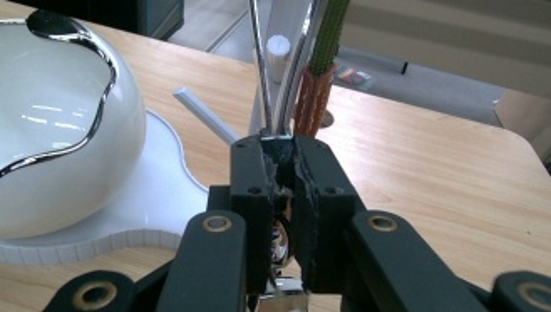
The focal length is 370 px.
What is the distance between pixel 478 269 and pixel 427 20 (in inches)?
52.91

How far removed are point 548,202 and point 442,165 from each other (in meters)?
0.096

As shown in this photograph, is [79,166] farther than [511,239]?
No

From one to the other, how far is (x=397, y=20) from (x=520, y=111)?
871 millimetres

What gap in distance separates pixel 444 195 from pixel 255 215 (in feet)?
0.986

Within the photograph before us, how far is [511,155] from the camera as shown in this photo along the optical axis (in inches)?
16.30

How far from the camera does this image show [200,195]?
10.24 inches

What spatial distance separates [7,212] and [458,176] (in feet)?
1.185

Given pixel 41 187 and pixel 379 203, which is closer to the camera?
pixel 41 187

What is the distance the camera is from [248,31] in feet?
7.461

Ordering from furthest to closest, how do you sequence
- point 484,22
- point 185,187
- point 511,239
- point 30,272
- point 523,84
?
point 523,84
point 484,22
point 511,239
point 185,187
point 30,272

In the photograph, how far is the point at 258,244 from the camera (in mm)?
80

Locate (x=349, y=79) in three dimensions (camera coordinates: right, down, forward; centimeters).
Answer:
(39.3, -41.3, 199.3)

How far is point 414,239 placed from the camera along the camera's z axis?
70mm

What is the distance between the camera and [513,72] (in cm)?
146.5

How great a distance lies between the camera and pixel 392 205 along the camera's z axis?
1.026 ft

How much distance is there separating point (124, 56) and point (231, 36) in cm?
184.1

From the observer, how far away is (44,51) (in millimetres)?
220

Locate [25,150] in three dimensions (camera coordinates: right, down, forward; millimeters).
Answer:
(-171, -4, 236)

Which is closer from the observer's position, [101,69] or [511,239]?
[101,69]

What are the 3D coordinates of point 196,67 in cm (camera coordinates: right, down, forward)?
(-9.6, -10.7, 43.6)

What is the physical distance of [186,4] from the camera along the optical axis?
244.3 cm

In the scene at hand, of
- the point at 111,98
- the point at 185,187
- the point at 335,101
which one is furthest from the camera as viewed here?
the point at 335,101
